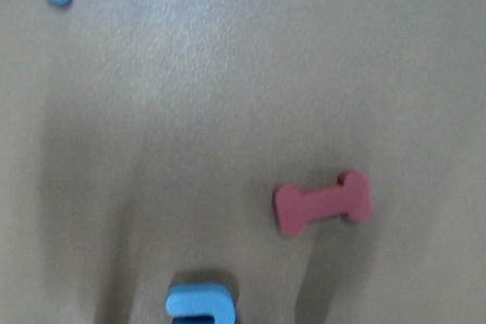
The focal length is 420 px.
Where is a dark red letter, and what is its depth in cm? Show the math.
Position in the image: (322, 203)
Opposite edges: (275, 213), (370, 193)
Size in the image = √((370 - 275)² + (213 - 193)²) = 97 px
True size ≈ 3.3 cm
Distance = focal length × true size / size in the image = 420 × 3.3 / 97 = 14.3 cm
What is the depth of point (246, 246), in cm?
15.0
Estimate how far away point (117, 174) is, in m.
0.142
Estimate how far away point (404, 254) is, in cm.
15.4
